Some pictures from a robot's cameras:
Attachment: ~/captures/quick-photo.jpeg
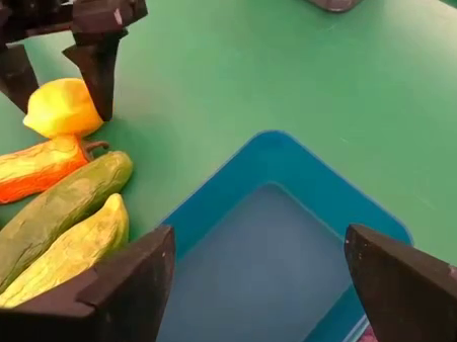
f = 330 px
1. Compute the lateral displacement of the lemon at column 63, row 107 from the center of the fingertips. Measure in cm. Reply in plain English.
The sideways correction needed to align the end effector with the lemon at column 63, row 107 is 16.3 cm left.
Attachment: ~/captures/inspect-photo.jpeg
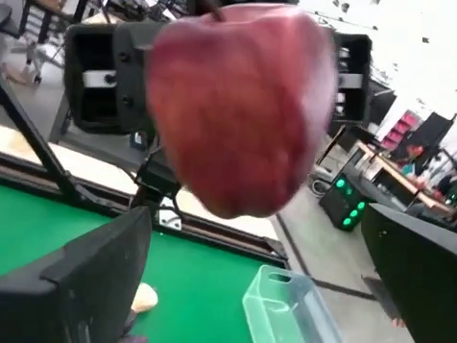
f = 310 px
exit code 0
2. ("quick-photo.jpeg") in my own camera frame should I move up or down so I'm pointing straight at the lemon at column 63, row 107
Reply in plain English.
In the camera picture, the vertical way to aim at the lemon at column 63, row 107 is up.
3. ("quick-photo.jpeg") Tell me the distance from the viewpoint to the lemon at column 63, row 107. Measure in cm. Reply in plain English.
Seen from the camera, the lemon at column 63, row 107 lies at a depth of 29.2 cm.
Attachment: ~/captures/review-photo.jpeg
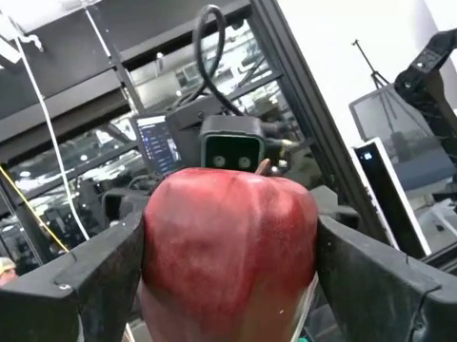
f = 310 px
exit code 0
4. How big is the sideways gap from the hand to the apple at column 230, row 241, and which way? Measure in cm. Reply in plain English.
The side offset from the fingertips to the apple at column 230, row 241 works out to 0.3 cm left.
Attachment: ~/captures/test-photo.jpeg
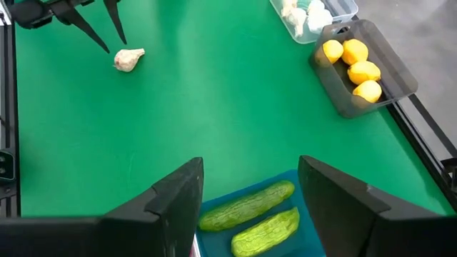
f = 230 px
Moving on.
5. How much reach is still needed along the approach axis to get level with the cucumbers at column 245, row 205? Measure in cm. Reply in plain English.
The forward offset of the cucumbers at column 245, row 205 from the gripper's fingertips along the gripper's axis is 20.1 cm.
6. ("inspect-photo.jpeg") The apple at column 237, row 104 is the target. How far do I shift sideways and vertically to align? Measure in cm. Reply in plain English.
Lining up the fingers on the apple at column 237, row 104 means moving them 0.6 cm left and 4.2 cm up.
